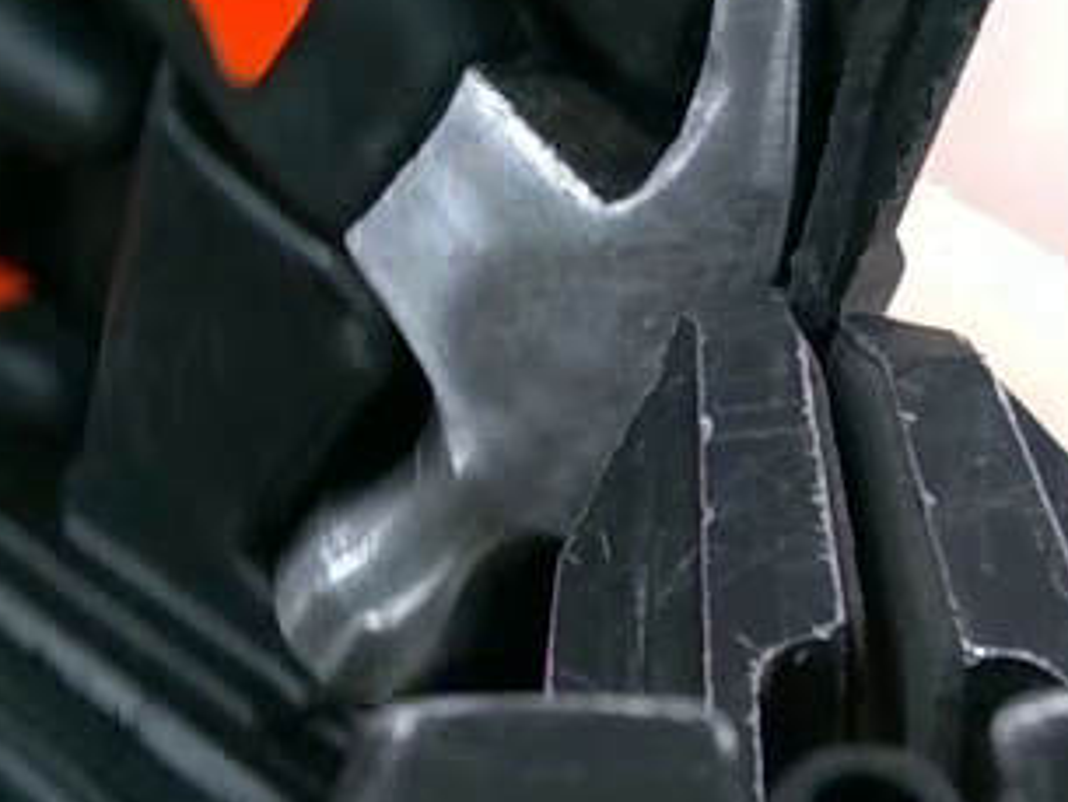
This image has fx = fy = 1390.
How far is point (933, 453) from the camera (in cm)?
7.9
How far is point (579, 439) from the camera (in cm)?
12.1
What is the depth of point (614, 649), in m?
0.068
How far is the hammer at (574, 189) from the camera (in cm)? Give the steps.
True span ≈ 2.8 cm
Edge pixels: (450, 105), (731, 296)
Span in the image = √((731 - 450)² + (296 - 105)²) = 340 px
Distance from the camera = focal length × true span / span in the image = 1390 × 2.8 / 340 = 11.4 cm
